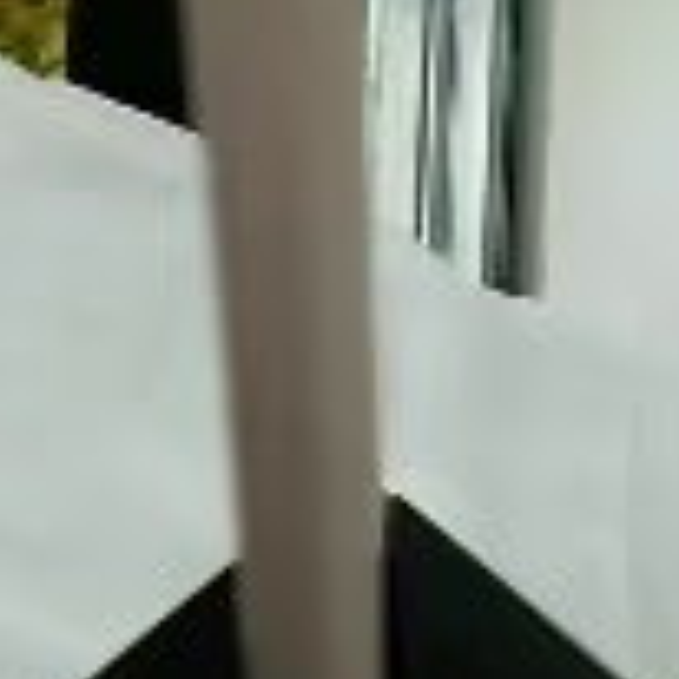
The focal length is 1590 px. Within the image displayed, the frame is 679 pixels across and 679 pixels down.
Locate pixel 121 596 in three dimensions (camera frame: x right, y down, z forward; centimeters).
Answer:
(-4.4, 5.2, 32.3)

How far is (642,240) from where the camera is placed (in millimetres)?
374

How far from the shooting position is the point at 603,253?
37.0 centimetres

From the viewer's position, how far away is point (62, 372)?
12.71 inches

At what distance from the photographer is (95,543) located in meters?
0.322

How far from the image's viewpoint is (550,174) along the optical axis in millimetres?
368

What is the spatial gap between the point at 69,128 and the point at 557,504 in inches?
5.37

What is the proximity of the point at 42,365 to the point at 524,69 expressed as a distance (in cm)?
13.3

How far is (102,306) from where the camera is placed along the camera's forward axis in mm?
327

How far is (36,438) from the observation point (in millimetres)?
320

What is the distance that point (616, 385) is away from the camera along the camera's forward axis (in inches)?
14.45

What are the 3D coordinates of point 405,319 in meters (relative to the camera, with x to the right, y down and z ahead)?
(0.014, -0.004, 0.348)

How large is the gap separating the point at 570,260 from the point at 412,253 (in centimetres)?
4.1

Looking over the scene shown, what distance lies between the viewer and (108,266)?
32.8 centimetres

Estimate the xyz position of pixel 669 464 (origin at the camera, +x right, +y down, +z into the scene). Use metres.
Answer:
(0.077, 0.029, 0.372)

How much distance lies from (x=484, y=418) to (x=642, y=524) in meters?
0.048

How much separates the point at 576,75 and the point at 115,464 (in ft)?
0.467

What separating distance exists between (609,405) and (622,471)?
0.015 meters
